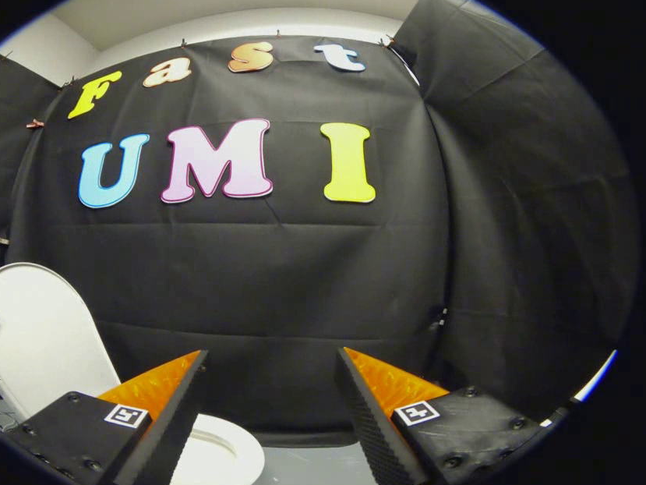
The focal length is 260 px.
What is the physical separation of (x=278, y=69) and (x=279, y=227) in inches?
31.61

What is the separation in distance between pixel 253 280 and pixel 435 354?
28.13 inches

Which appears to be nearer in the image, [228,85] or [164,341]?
[164,341]

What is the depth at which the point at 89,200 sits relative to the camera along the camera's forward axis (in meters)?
0.64

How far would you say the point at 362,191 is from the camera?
0.79 metres

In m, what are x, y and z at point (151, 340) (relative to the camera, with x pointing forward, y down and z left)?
(0.613, 0.356, 0.523)

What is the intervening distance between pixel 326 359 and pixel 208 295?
0.42 m

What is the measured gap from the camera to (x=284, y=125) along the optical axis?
790mm

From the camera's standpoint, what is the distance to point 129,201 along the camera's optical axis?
0.67 meters

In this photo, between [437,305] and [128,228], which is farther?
[437,305]

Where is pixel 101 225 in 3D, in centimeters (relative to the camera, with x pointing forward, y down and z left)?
(63.6, -7.7, 75.1)

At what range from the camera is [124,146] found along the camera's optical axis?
69.1 cm

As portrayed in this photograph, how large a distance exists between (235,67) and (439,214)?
107.4cm

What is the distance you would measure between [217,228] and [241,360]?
46.3 centimetres

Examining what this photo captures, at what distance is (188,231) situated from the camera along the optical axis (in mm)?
687

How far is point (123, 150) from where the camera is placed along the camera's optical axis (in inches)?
27.14

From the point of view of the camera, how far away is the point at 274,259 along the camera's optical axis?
71.5 centimetres

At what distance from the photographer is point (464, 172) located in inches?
30.78

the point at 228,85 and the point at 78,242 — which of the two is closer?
the point at 78,242

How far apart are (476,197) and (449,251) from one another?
232 millimetres

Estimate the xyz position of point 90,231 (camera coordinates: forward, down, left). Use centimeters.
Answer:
(62.4, -5.7, 81.0)
